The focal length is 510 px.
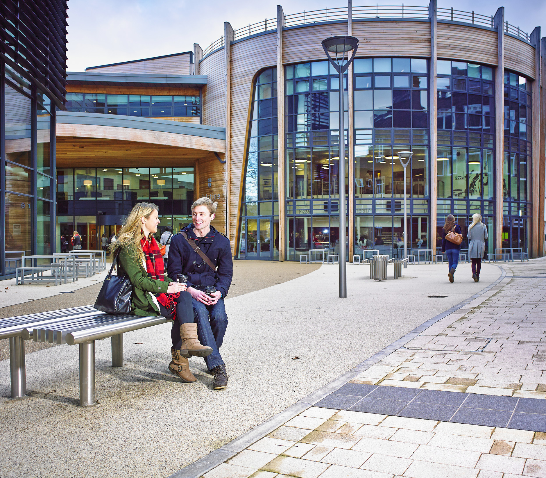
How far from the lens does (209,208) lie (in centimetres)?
504

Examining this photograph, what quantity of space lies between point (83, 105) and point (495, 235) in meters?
27.5

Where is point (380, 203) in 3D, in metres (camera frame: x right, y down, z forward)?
(5.88, -1.95, 27.70)

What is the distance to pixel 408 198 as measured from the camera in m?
27.7

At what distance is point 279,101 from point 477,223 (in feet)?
54.3

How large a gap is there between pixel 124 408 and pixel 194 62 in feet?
110

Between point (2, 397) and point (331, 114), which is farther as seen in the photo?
point (331, 114)

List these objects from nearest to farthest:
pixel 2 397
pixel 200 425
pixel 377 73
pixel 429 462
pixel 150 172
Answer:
pixel 429 462, pixel 200 425, pixel 2 397, pixel 377 73, pixel 150 172

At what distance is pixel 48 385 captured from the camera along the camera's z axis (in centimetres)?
457

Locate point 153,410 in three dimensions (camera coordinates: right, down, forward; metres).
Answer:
(-0.92, 1.32, 3.88)

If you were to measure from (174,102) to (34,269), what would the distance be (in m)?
22.2

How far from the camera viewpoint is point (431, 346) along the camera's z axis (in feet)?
19.5

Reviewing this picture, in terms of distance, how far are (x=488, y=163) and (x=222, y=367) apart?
1112 inches

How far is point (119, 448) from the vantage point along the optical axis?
3164 millimetres

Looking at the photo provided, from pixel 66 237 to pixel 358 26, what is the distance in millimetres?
23906

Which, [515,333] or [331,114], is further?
[331,114]

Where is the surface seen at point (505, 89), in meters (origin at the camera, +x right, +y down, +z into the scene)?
(13.42, -8.62, 29.28)

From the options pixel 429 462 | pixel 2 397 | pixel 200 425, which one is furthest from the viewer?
pixel 2 397

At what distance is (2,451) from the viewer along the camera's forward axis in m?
3.13

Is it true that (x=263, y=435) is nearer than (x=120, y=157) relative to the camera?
Yes

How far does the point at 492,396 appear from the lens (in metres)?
4.00

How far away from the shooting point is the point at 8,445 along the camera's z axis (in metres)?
3.23

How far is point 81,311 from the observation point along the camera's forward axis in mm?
4908
